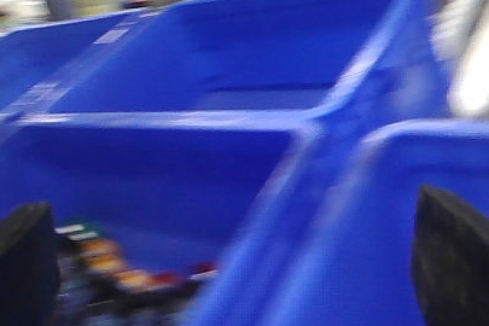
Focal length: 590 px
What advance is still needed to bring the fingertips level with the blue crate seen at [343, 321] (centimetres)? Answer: 17.2cm
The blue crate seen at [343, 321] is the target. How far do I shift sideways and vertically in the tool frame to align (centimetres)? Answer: Right 6.7cm, down 18.0cm
